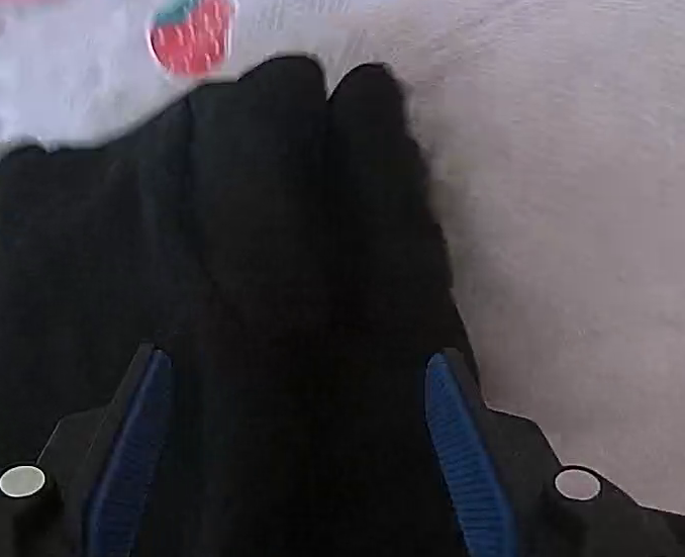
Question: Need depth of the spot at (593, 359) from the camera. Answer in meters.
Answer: 0.180 meters

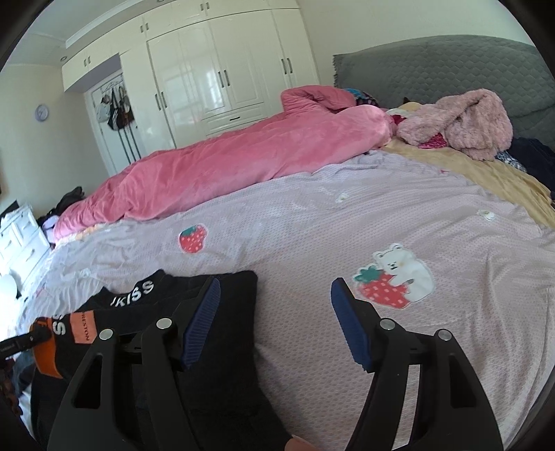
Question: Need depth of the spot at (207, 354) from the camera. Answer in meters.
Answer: 0.167 meters

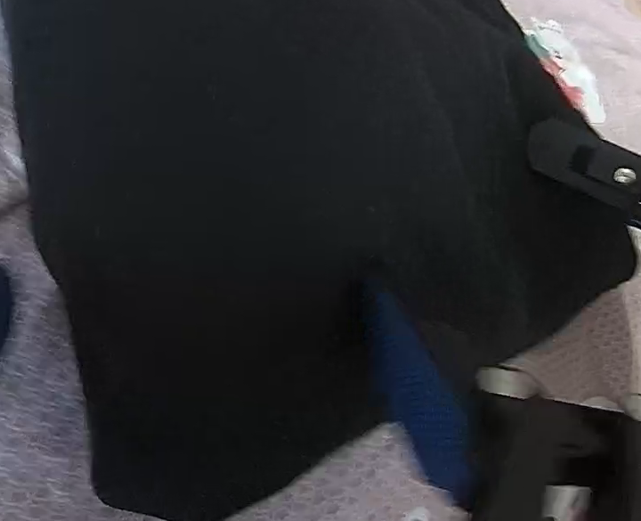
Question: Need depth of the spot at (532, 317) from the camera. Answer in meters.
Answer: 0.180 meters

